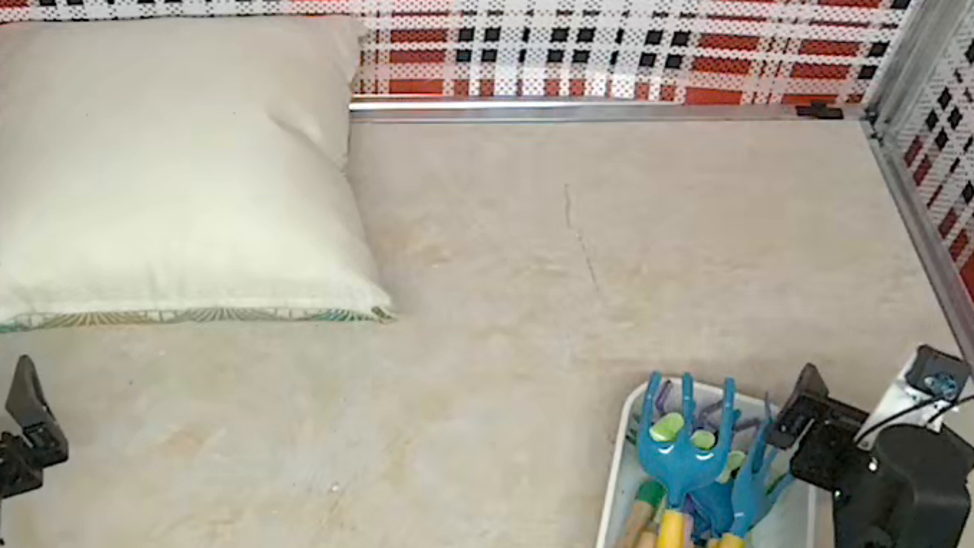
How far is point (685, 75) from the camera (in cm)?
126.4
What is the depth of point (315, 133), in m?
1.061
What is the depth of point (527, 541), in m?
0.909
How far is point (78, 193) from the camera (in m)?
1.003
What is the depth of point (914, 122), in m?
1.237
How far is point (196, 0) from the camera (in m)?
1.185
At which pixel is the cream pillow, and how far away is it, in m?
(119, 174), 1.025 m
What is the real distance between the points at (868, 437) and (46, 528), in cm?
65.9
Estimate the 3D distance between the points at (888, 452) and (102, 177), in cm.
71.2
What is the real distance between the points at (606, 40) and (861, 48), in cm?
28.9
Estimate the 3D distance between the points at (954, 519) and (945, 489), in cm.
2.1
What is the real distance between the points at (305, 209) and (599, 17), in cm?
44.7
